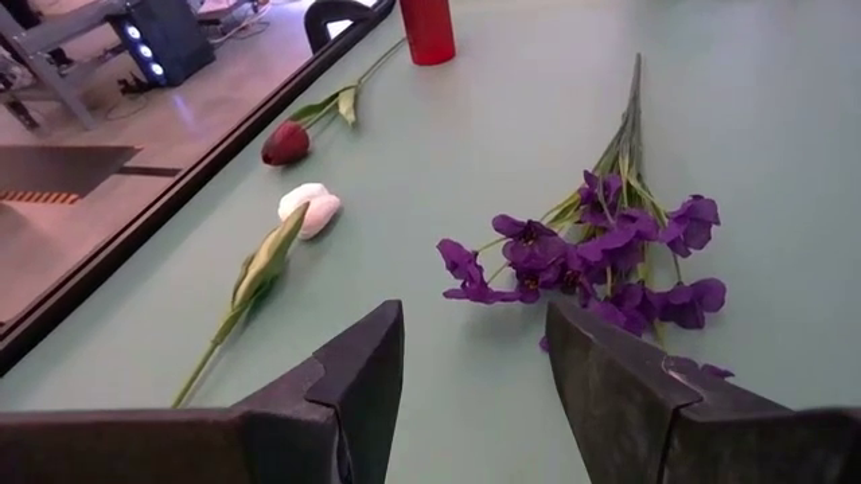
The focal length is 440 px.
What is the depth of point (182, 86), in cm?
299.7
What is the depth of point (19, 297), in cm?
166.5
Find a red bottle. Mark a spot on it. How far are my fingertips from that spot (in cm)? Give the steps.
Where the fingertips would meet: pixel (475, 322), depth ≈ 11.0 cm
Red bottle: pixel (440, 41), depth ≈ 47.2 cm
Ahead = object depth - fingertip depth = 47.2 - 11.0 = 36.2 cm
Right of the fingertips ≈ -0.4 cm
Down from the fingertips ≈ -24.2 cm
Straight-line distance = √(ahead² + right² + down²) = √(36.2² + (-0.4)² + (-24.2)²) = 43.5 cm
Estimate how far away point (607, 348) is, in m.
0.076
